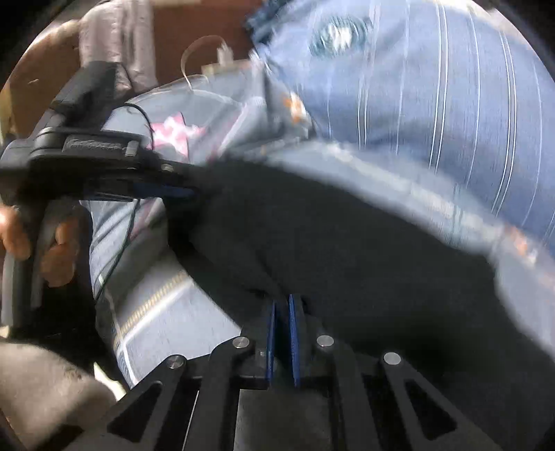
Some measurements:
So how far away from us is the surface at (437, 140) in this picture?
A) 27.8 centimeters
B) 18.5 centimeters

A)

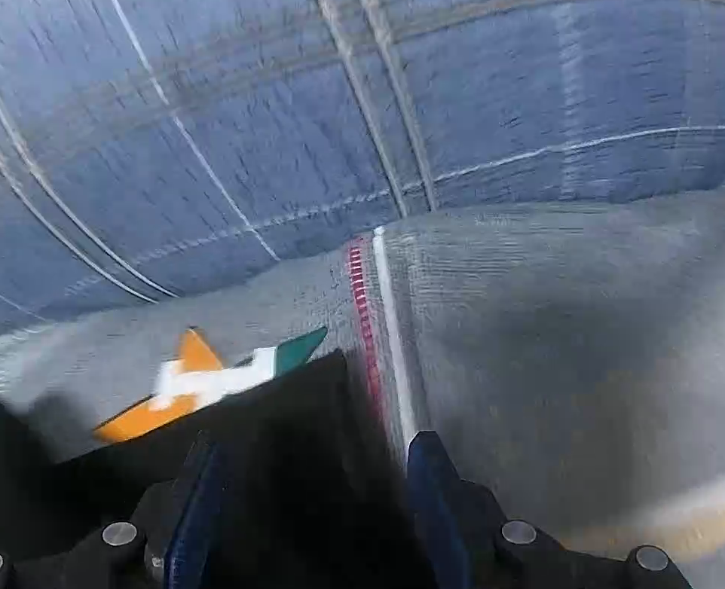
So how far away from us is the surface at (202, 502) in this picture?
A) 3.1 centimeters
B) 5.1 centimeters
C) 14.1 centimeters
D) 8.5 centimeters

D)

